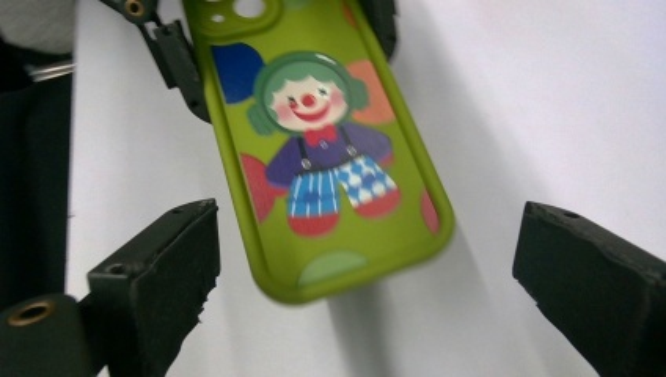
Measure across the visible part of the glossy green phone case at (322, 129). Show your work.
Physical span ~ 7.3 cm
Endpoints: (224, 156), (406, 107)
Span in the image = sqrt((406 - 224)**2 + (156 - 107)**2) = 188 px
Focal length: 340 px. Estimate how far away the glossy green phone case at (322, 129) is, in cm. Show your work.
Distance from the camera = focal length * physical span / span in the image = 340 * 7.3 / 188 = 13.2 cm
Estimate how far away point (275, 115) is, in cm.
13.5
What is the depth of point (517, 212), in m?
0.190
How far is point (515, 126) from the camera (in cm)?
21.3
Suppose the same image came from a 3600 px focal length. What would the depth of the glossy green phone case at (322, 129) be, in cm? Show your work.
Distance from the camera = focal length * physical span / span in the image = 3600 * 7.3 / 188 = 139.8 cm
